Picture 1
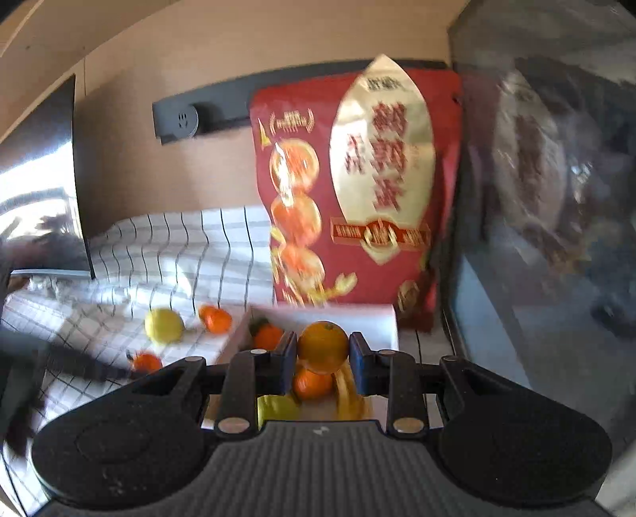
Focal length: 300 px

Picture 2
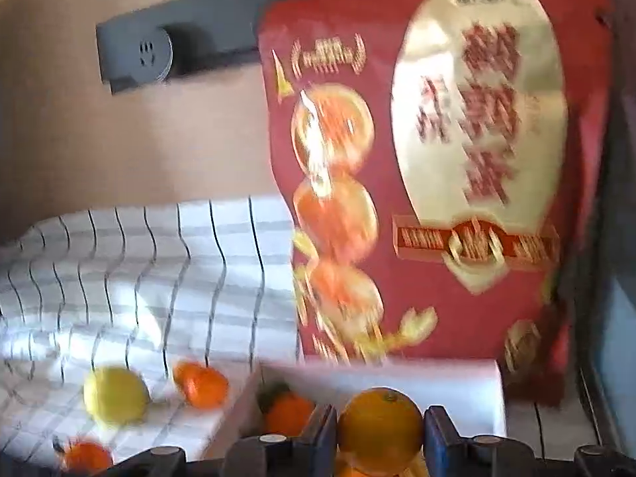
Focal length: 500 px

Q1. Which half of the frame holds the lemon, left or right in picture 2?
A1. left

